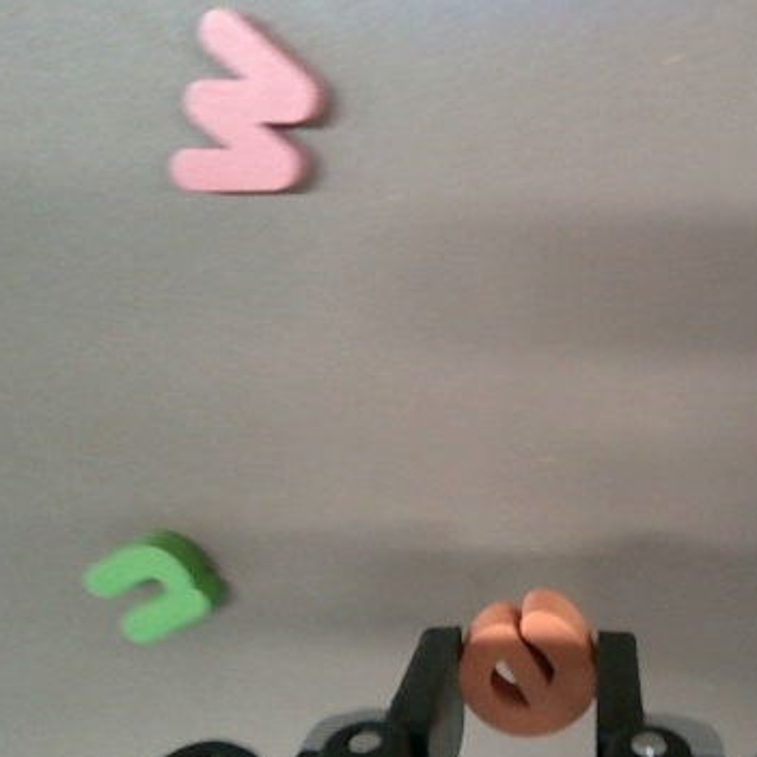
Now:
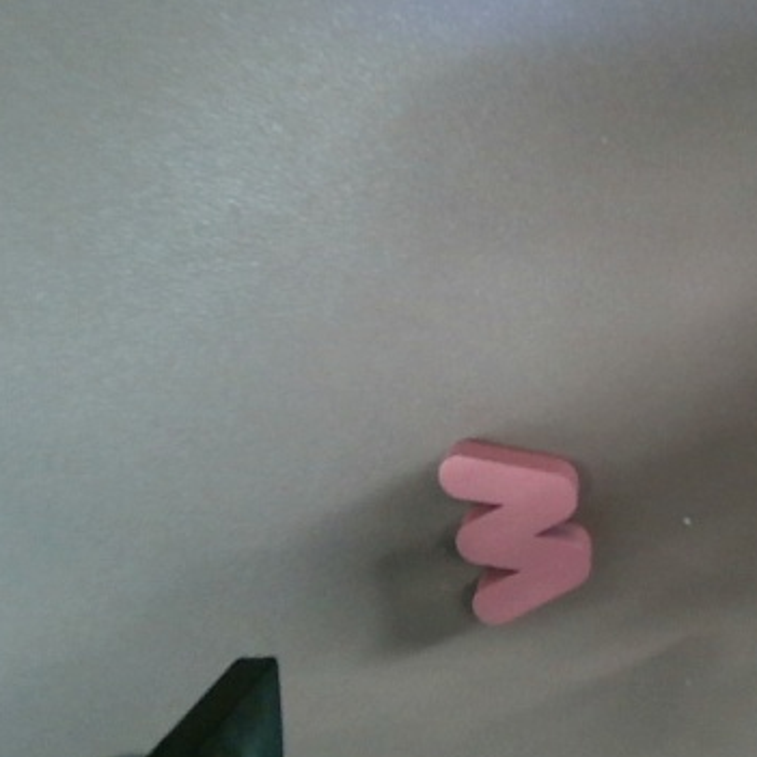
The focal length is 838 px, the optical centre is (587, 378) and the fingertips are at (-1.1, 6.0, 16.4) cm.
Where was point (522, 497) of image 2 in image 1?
[262, 82]
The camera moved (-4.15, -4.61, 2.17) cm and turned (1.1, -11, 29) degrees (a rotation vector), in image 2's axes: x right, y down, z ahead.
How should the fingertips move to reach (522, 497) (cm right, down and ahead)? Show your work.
Same point in image 1: (262, 82)
Lens distortion: small
Without the rotation = (262, 82) rotated by (-1.1, 11, -29) degrees = (342, 260)
Disparity in y = 260 - 497 = -237 px
Pixels from centre = 260 - 378 = -118 px
Depth = (focal length * move down - pixels from centre * move ahead) / disparity = (838 * (-4.61) - (-118) * 2.17) / (-237) = (-3863.18 - (-256.06)) / (-237) = -3607.12 / (-237) = 15.2 cm
Right of the camera = (x - centre x) * depth / focal length = (522 - 587) * 15.2 / 838 = -1.2 cm
Down from the camera = (y - centre y) * depth / focal length = (497 - 378) * 15.2 / 838 = 2.2 cm
Offset = (right, down, depth) - fingertips = (-1.2, 2.2, 15.2) - (-1.1, 6.0, 16.4) = (-0.1, -3.8, -1.2) cm
Between the fingers? no
